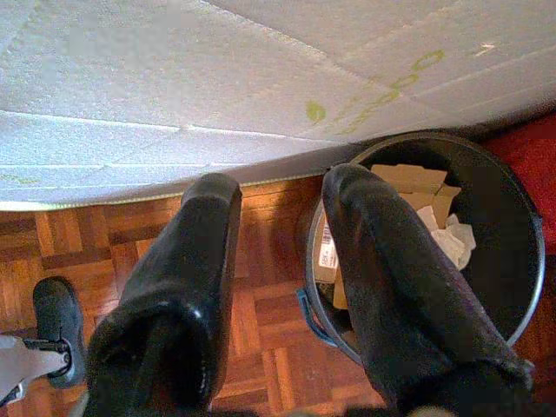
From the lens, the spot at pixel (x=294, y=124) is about 11.6 inches away.
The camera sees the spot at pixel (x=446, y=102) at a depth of 12.3 inches.
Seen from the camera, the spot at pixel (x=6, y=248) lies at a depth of 25.3 inches.
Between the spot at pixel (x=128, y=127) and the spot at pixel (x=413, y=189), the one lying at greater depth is the spot at pixel (x=413, y=189).
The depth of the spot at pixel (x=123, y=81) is 6.2 inches.
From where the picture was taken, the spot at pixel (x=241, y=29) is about 5.3 inches away.
